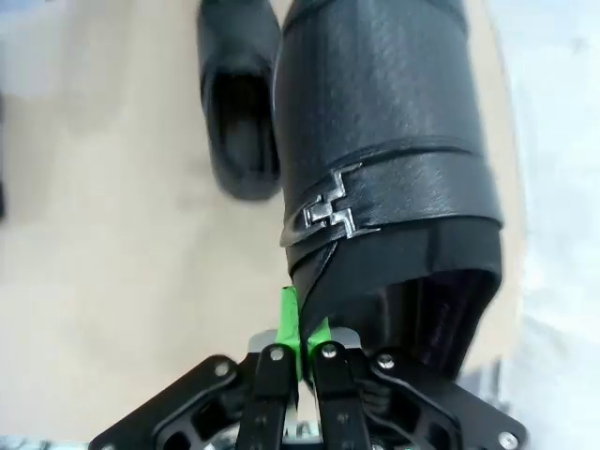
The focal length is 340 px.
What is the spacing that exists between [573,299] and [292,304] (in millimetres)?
1452

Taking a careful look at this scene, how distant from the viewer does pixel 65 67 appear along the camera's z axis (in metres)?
0.286

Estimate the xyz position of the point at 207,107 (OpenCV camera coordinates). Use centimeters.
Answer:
(-7.5, -10.1, 25.4)

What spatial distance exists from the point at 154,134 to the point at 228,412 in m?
0.304

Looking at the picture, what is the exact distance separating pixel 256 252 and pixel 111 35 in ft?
0.985

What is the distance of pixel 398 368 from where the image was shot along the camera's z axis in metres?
0.093

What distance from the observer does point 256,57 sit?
9.91 inches

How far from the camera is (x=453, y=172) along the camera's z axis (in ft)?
0.320

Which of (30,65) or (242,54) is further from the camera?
(30,65)

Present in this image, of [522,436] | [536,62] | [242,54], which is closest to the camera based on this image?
[522,436]

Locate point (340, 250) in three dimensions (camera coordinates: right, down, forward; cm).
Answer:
(1.2, 0.5, 10.4)

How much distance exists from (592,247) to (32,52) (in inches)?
55.97

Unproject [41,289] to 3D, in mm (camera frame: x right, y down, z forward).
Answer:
(-298, 65, 308)

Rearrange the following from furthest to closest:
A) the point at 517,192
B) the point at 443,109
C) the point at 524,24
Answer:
the point at 524,24, the point at 517,192, the point at 443,109

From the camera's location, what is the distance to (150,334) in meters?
0.341

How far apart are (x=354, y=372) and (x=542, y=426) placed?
1.974 m

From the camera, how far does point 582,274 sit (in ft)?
3.114

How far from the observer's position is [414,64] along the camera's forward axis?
0.098 metres

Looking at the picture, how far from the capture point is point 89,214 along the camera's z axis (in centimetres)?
31.4

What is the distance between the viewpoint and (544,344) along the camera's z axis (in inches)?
48.88

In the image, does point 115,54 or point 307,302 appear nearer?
point 307,302

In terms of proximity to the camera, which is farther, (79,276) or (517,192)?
(517,192)
